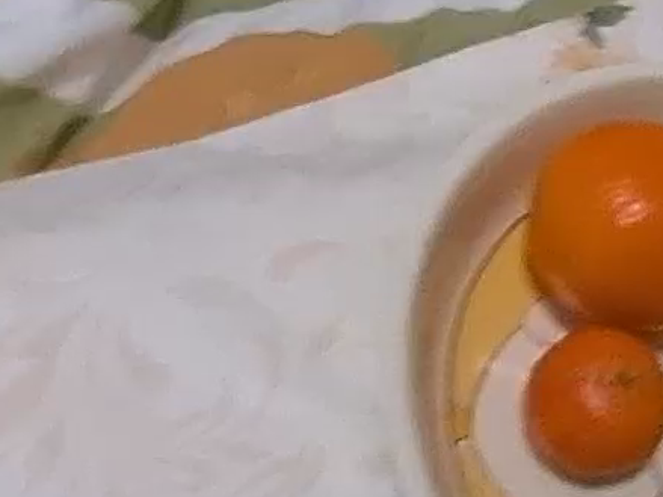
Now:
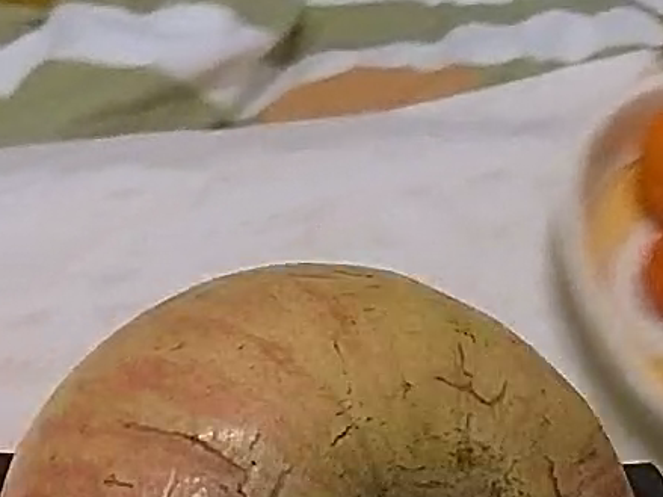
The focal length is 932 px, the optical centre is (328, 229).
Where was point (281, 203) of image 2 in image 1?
[8, 319]
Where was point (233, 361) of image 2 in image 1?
moved
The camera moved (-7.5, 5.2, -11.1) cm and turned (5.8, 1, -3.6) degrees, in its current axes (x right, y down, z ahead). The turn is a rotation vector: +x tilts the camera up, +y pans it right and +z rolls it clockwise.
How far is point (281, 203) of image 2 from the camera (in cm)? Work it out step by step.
In image 1: (8, 319)
Lens distortion: too large to triangulate
Estimated depth ≈ 34.4 cm
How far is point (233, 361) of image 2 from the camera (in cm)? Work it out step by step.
In image 1: it moved, so can't triangulate
Estimated depth ≈ 8.0 cm
